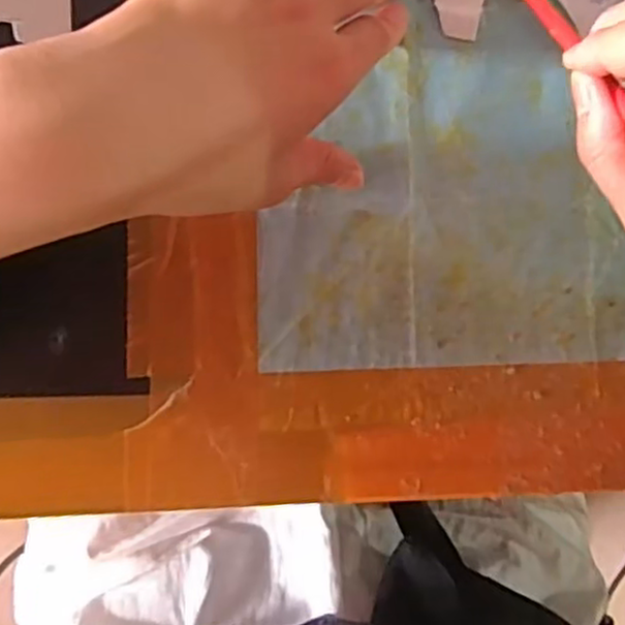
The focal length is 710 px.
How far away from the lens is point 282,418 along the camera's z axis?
297mm

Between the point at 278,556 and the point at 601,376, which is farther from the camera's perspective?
the point at 278,556

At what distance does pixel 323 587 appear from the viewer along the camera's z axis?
16.08 inches

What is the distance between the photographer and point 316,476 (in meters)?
0.298

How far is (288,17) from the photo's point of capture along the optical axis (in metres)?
0.223

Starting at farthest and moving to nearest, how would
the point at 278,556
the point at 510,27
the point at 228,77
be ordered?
the point at 278,556, the point at 510,27, the point at 228,77

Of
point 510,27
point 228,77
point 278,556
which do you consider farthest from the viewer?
point 278,556

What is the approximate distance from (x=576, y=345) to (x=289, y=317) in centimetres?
12.5

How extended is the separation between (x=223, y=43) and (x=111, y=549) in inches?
14.26

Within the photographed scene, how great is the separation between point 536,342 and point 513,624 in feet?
0.663

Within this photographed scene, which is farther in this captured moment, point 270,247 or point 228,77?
point 270,247

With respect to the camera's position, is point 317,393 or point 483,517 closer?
point 317,393

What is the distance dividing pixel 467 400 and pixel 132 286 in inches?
5.72

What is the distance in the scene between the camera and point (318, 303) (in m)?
0.297

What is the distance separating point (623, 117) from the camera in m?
0.208

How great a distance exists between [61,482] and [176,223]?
0.110 meters

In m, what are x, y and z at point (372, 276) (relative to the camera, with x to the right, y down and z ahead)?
(0.026, -0.016, 0.297)

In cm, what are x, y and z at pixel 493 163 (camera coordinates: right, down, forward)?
(7.8, -6.4, 29.5)

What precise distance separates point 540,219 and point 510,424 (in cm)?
8.8

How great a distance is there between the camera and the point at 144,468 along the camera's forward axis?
295 mm

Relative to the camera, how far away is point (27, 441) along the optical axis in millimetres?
295

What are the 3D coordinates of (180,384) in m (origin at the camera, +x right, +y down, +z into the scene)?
(-0.051, 0.027, 0.295)

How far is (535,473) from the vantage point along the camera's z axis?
0.993 ft
